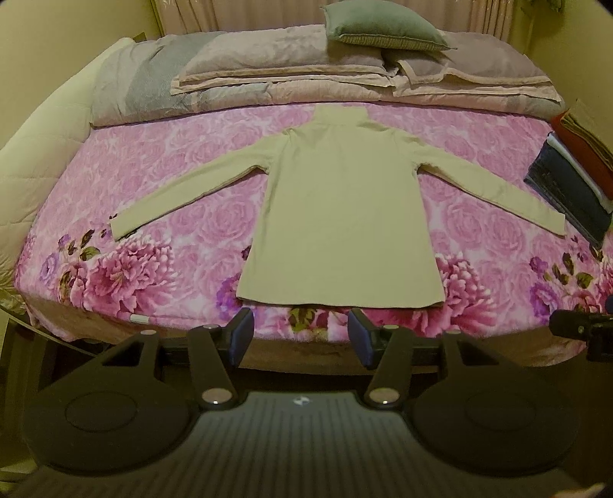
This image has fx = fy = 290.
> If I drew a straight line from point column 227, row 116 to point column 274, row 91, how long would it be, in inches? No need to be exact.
7 inches
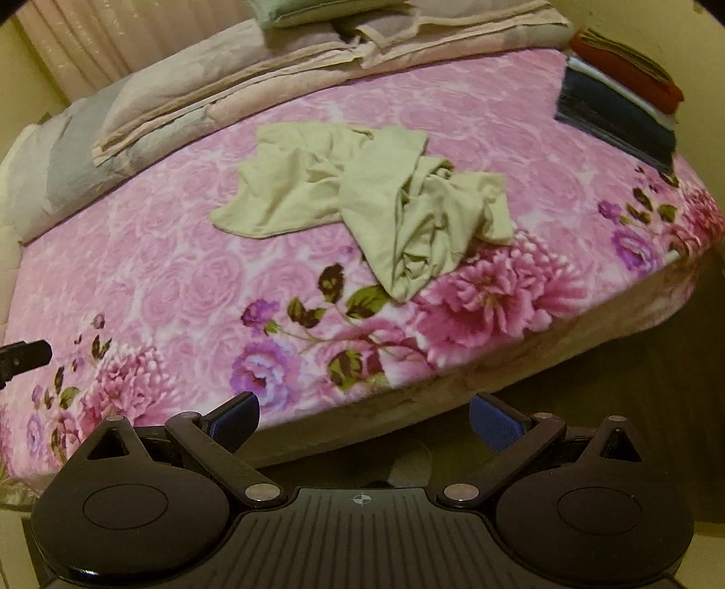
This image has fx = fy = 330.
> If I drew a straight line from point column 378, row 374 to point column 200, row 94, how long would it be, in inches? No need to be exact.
31 inches
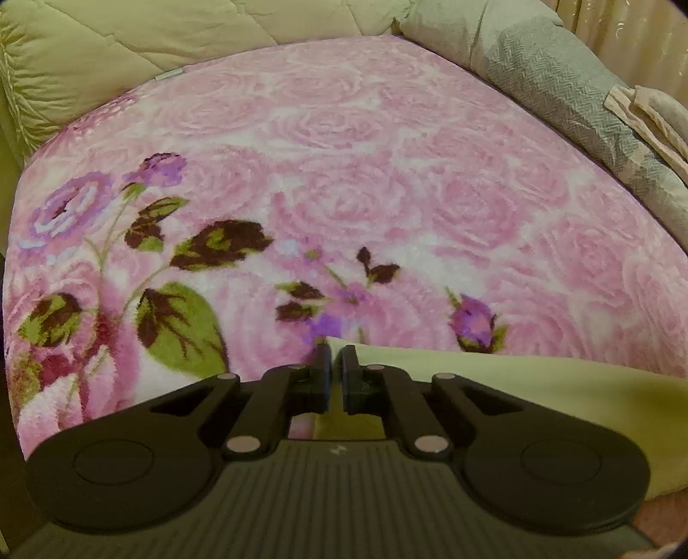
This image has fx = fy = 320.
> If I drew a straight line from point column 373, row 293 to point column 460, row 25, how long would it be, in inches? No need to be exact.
25 inches
